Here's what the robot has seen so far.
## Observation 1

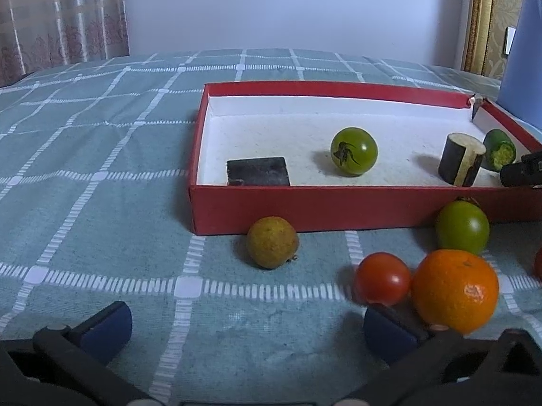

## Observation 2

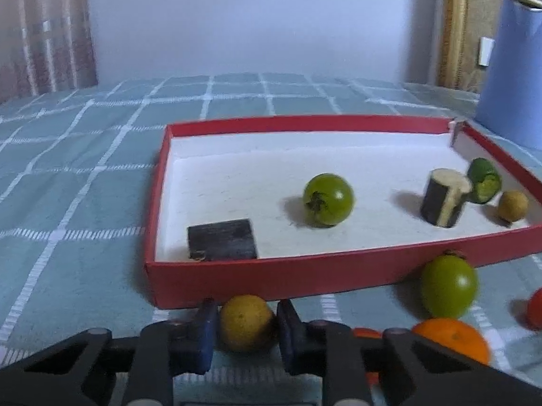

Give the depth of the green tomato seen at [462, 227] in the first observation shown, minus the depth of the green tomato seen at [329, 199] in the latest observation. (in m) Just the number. -0.047
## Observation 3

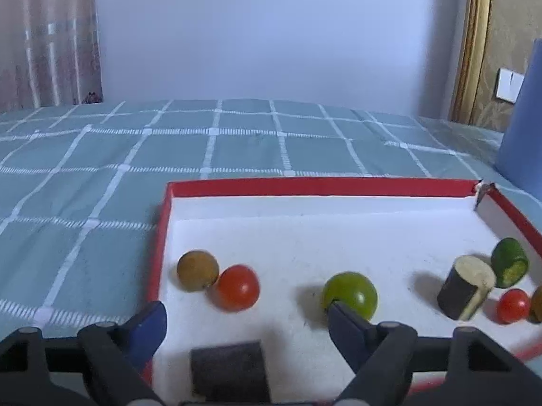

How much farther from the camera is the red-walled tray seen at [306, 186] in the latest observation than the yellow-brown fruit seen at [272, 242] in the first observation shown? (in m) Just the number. 0.121
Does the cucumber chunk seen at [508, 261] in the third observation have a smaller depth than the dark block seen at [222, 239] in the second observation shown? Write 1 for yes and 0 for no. 0
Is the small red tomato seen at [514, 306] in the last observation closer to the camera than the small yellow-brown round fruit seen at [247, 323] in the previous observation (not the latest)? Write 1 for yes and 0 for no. 0
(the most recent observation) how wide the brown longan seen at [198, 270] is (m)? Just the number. 0.026
